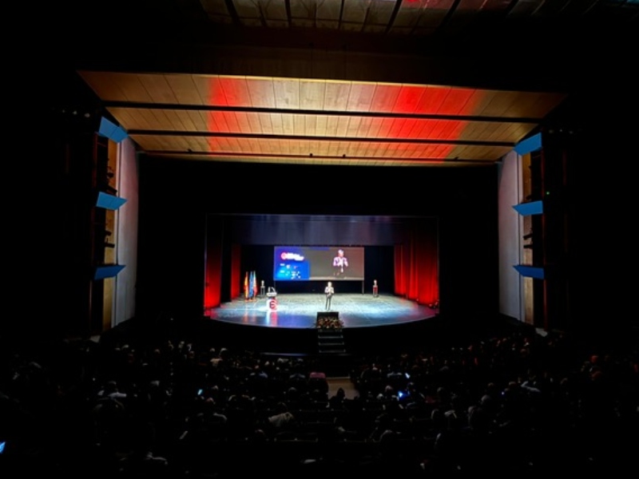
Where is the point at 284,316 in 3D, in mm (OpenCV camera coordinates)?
(-1125, 2501, 12435)

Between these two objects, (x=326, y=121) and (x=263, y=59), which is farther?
(x=326, y=121)

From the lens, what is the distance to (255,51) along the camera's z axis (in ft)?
20.9

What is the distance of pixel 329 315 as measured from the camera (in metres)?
11.1

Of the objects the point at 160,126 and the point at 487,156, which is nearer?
the point at 160,126

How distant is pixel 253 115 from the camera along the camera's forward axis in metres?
8.17

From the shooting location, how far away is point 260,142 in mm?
9847

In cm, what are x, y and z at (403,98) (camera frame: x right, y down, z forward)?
(160, -268, 726)

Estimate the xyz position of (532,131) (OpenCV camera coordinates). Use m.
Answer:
(5.02, -2.55, 8.95)

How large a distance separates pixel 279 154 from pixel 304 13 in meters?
5.40

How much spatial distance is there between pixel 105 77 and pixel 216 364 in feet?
18.0

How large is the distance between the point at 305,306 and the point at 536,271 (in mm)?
8473

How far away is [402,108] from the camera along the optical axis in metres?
7.66

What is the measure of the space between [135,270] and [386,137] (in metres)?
7.86

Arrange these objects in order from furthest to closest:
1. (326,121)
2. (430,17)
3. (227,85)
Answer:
(326,121) → (227,85) → (430,17)

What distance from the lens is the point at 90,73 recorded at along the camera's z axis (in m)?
6.45

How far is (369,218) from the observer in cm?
1385

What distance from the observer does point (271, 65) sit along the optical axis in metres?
6.48

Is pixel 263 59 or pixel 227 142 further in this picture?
pixel 227 142

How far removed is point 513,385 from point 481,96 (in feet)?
16.7

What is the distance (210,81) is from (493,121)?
5.86 m

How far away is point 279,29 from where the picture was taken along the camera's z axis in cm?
618

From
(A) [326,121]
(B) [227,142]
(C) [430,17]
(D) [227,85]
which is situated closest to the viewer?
(C) [430,17]
